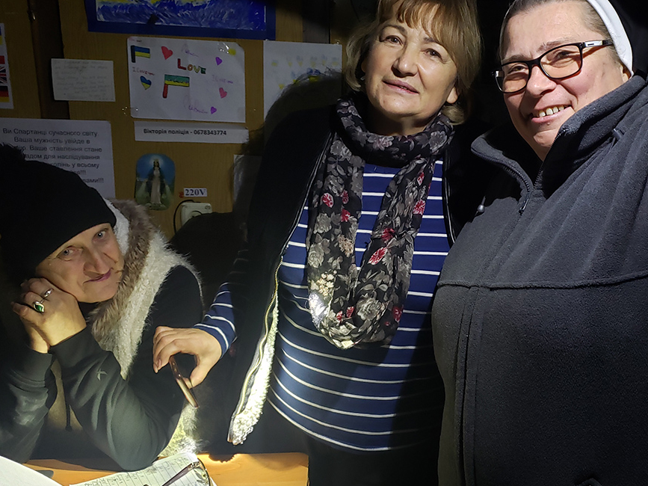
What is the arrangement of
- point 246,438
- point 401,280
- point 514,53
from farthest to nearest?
1. point 246,438
2. point 401,280
3. point 514,53

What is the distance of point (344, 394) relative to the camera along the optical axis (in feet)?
4.38

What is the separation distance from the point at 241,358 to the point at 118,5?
969 mm

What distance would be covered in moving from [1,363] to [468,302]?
1.25 metres

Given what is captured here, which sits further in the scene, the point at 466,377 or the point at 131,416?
the point at 131,416

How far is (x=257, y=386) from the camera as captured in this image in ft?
4.64

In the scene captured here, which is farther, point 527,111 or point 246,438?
point 246,438

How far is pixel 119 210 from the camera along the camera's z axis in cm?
135

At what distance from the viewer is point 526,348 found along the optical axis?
0.88m

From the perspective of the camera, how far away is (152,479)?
1430 millimetres

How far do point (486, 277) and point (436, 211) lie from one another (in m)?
0.33

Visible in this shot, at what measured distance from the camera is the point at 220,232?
140 centimetres

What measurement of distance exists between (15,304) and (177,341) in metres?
0.43

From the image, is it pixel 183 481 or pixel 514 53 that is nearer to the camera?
pixel 514 53

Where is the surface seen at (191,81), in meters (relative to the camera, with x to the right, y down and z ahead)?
(-0.34, -0.41, 1.28)

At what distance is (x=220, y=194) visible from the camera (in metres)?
1.37

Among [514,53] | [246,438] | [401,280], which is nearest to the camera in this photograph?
[514,53]

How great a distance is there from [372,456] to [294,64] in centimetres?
107

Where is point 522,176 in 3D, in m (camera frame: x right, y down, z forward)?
(0.41, -0.14, 1.01)

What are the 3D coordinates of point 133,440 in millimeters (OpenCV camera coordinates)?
(-537, 555, 1425)

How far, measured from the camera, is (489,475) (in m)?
0.96

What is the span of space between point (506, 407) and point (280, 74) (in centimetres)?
95

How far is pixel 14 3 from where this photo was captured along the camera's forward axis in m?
1.21
